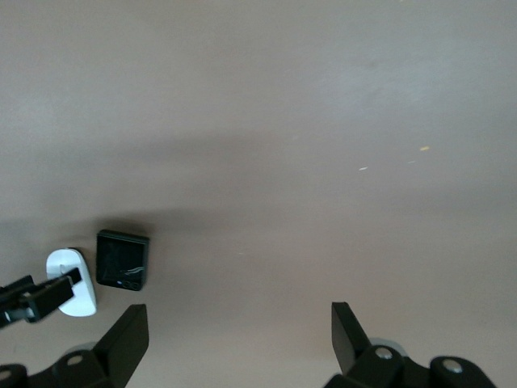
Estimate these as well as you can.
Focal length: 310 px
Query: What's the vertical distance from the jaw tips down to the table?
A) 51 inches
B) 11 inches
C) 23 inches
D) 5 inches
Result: B)
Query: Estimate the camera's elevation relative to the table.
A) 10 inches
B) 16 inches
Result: B)
